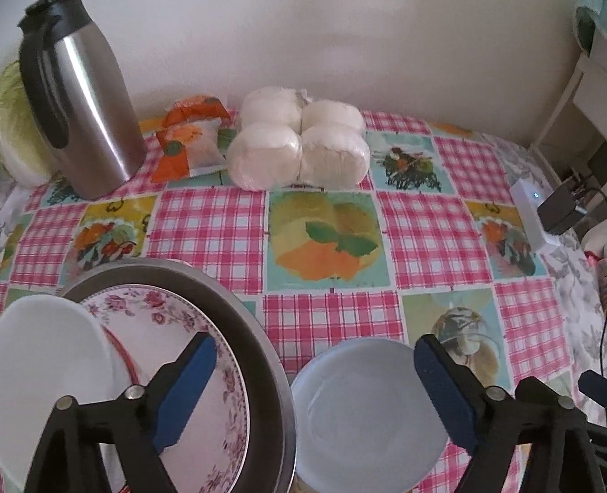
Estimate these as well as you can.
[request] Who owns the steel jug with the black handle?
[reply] I can't tell from the photo who owns it.
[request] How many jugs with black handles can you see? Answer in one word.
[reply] One
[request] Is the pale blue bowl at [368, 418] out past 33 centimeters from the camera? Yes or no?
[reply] no
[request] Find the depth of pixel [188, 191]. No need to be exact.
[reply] 30 centimeters
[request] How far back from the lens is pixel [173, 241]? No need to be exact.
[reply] 26 centimeters
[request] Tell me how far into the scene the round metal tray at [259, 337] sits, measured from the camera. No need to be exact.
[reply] 17 centimeters
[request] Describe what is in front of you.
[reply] A table against a pale wall is covered with a patterned cloth of pink checks and food pictures. Dishes sit near my gripper, including a flowered plate in a metal vessel, while a steel jug, an orange packet and some round white items in clear wrapping stand towards the back. Pale green leafy produce is at the left edge, and a white power strip with something black plugged in is on the right.
